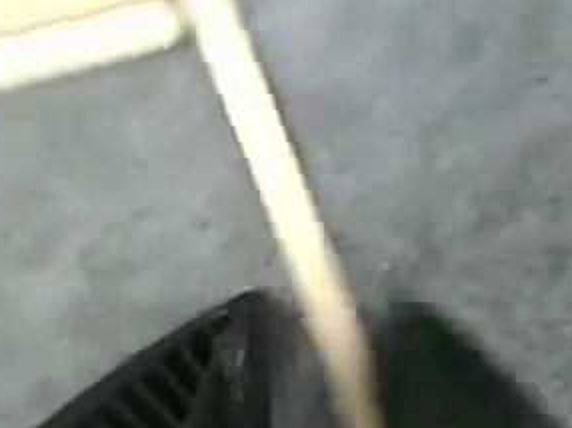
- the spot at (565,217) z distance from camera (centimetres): 13.0
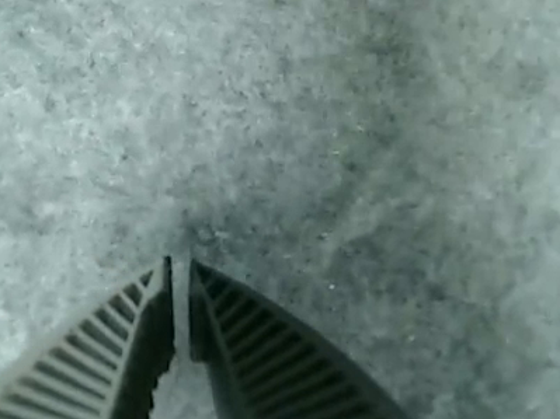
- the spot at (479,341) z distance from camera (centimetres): 16.9
